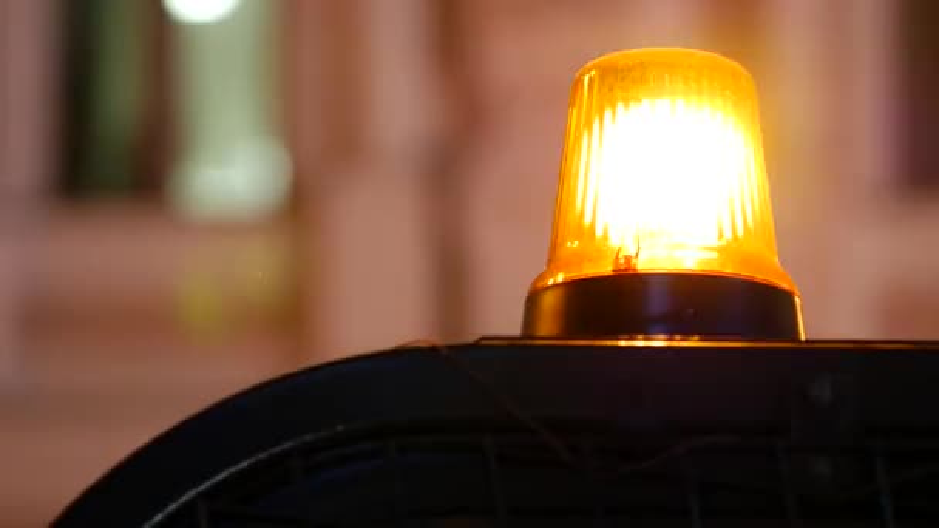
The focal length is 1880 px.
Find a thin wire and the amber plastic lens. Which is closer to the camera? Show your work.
Thin wire: pixel (550, 436), depth ≈ 86.1 cm
Amber plastic lens: pixel (664, 173), depth ≈ 108.9 cm
Compare the depths: 86.1 < 108.9
Closer to the camera: thin wire
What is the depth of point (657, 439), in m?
0.861
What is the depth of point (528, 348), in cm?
87.2
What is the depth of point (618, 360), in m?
0.866
